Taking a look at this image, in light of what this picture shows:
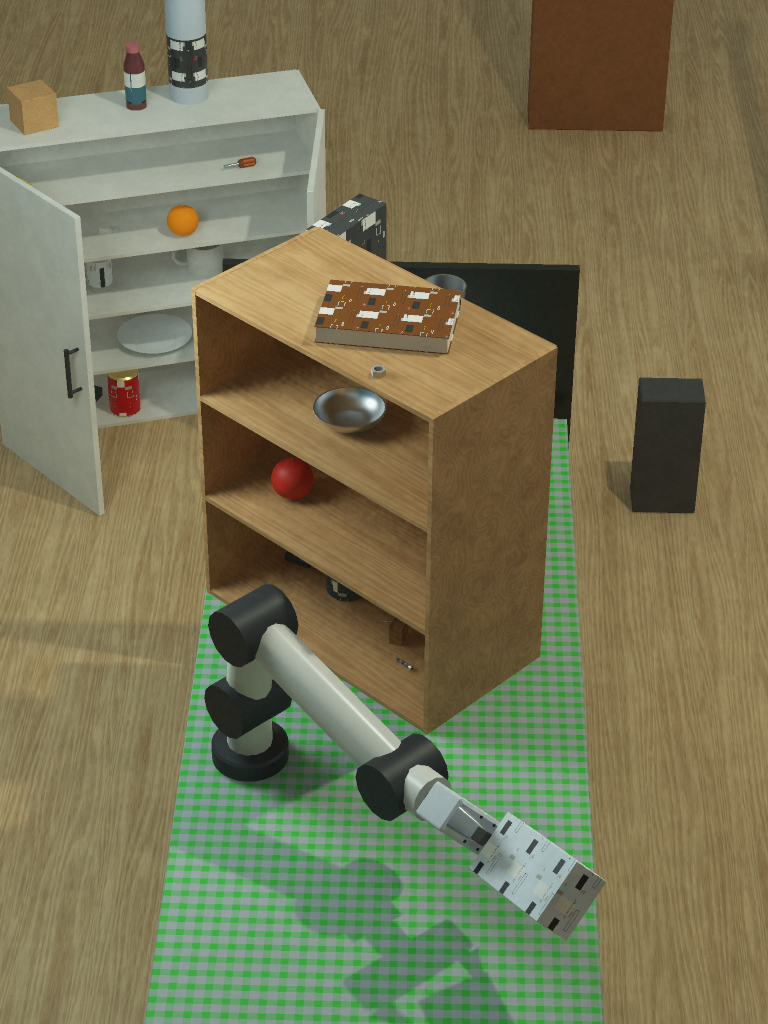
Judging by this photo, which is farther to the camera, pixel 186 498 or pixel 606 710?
pixel 186 498

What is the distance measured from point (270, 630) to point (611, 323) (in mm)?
2702

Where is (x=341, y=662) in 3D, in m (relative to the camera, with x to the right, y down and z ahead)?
(-0.069, 0.244, 3.810)

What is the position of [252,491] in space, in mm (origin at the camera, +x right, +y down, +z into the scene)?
(-215, -34, 3855)

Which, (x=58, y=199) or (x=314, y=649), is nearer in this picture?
(x=314, y=649)

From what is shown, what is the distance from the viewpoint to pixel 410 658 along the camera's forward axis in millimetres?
3818

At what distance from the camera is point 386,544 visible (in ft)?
12.273

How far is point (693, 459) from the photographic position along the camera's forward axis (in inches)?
204.77

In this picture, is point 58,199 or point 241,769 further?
point 58,199

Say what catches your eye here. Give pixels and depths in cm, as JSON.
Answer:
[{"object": "block", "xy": [398, 632], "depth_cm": 382.7}, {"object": "book", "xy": [388, 316], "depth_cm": 349.8}]

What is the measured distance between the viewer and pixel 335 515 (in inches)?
149.71

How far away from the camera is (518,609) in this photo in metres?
3.723

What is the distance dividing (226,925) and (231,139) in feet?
8.300

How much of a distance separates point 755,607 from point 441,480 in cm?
177.9

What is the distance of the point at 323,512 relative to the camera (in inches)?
149.96

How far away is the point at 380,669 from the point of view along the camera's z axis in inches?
149.44

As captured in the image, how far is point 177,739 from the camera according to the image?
184.11 inches

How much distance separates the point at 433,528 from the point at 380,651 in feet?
1.451
